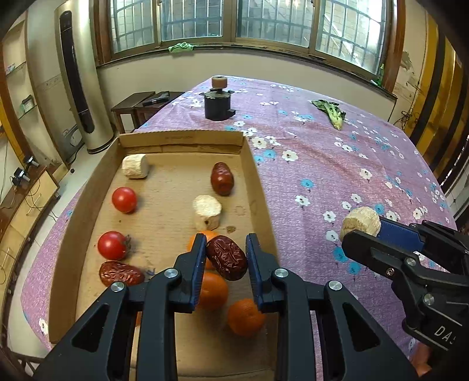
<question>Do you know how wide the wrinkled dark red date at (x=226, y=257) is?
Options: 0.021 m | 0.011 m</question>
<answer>0.021 m</answer>
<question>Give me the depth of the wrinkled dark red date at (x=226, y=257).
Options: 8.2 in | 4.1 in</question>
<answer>4.1 in</answer>
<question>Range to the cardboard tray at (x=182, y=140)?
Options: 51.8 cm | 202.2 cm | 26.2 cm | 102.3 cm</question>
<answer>26.2 cm</answer>
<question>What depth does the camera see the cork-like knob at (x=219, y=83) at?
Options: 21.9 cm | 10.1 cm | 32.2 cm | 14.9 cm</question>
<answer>32.2 cm</answer>
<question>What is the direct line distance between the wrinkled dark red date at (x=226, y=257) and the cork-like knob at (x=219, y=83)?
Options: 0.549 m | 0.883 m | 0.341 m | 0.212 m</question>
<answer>0.341 m</answer>
